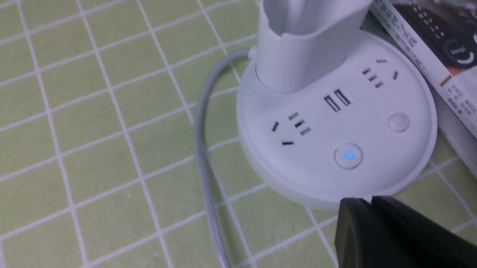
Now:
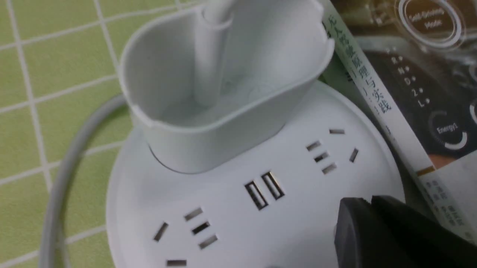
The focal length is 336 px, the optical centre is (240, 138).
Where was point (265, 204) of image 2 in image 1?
[338, 109]
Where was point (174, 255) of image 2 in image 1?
[286, 139]
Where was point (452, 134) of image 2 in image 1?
[462, 54]
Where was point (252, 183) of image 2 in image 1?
[328, 97]
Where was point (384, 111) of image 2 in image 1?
[412, 44]
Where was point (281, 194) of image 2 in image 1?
[349, 102]
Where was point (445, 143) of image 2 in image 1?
[458, 60]
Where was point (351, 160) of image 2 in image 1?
[394, 78]
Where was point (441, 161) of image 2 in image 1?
[456, 71]
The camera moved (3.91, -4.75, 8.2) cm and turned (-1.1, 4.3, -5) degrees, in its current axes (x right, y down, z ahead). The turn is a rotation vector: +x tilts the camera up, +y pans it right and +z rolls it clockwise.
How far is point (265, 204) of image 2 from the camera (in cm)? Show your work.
In image 1: (338, 109)
Lens distortion: small
Without the rotation = (338, 109) rotated by (1.1, -4.3, 5) degrees = (314, 111)
Shift in y = 111 - 204 = -93 px
Pixels from centre = 111 - 138 = -27 px
Depth = (focal length * move down - pixels from centre * move ahead) / shift = (336 * (-4.75) - (-27) * 8.2) / (-93) = (-1596 - (-221.4)) / (-93) = -1374.6 / (-93) = 14.8 cm
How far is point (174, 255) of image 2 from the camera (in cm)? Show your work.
In image 1: (286, 139)
Lens distortion: small
Without the rotation = (286, 139) rotated by (1.1, -4.3, 5) degrees = (261, 135)
Shift in y = 135 - 255 = -120 px
Pixels from centre = 135 - 138 = -3 px
Depth = (focal length * move down - pixels from centre * move ahead) / shift = (336 * (-4.75) - (-3) * 8.2) / (-120) = (-1596 - (-24.6)) / (-120) = -1571.4 / (-120) = 13.1 cm
